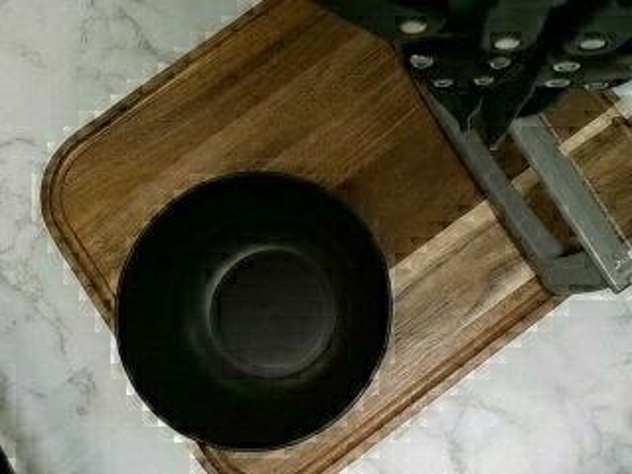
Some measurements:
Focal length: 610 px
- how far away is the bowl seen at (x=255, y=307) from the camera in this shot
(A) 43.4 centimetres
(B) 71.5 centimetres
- A
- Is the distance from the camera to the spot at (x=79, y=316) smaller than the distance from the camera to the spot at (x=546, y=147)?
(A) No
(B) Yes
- A
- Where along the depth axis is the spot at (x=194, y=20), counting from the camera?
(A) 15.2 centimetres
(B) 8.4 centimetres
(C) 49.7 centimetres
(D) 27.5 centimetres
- C
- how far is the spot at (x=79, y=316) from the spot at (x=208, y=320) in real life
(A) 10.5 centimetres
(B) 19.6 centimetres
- A
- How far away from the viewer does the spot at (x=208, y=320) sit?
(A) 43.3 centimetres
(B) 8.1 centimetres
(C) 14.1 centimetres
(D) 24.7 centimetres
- A
